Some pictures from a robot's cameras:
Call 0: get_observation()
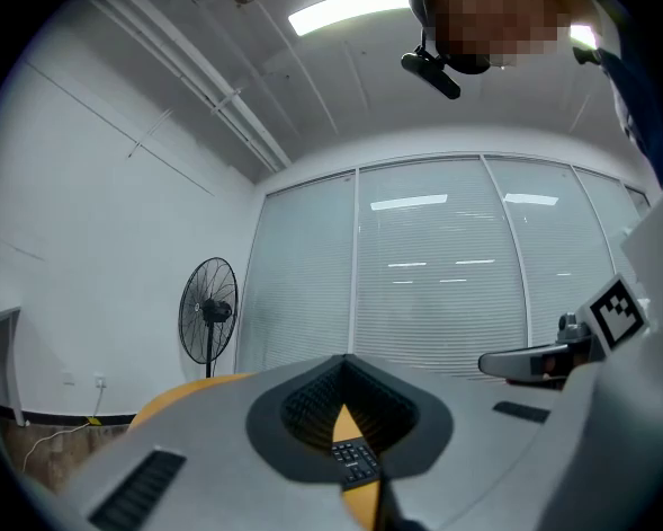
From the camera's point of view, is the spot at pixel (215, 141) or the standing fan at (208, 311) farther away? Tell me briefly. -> The spot at pixel (215, 141).
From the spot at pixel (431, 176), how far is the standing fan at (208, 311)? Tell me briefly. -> 1696 mm or so.
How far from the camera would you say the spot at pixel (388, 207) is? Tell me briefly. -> 1013 mm.
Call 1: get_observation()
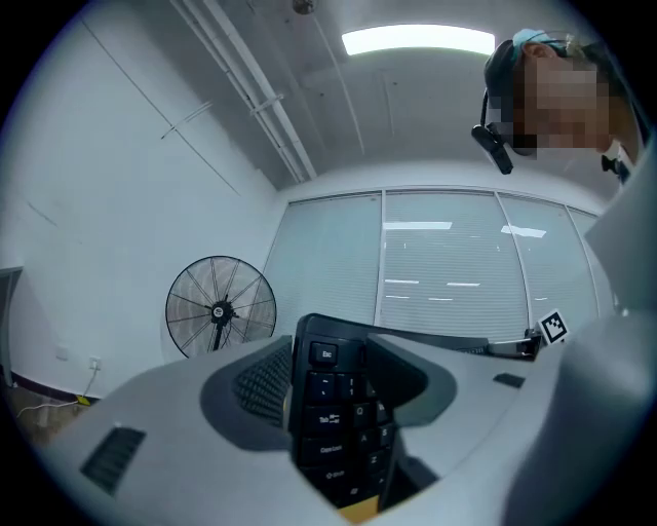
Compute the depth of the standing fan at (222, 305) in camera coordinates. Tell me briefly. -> Roughly 831 mm.
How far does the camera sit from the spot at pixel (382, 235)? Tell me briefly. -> About 1015 mm from the camera.
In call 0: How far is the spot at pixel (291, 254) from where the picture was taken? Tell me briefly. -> About 1245 mm from the camera.
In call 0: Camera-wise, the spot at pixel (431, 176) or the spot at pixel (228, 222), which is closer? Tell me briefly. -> Should be the spot at pixel (431, 176).
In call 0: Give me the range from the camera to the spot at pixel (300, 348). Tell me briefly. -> Around 1014 mm.
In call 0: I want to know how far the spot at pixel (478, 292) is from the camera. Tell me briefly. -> Roughly 670 mm from the viewpoint.
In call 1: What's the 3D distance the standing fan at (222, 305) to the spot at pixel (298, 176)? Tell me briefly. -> 1385 mm
